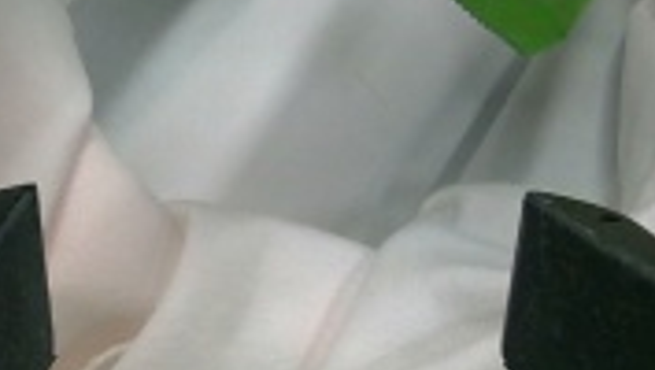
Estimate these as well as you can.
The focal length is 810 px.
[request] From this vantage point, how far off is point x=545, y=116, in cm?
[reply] Depth: 26.3 cm.
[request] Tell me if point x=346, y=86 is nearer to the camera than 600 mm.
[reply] Yes
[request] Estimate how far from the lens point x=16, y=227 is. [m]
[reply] It's about 0.094 m away.
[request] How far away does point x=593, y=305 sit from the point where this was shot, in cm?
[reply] The depth is 9.4 cm.
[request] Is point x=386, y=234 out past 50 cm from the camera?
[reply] No
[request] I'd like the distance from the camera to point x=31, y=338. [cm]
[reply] Roughly 9.7 cm from the viewpoint.
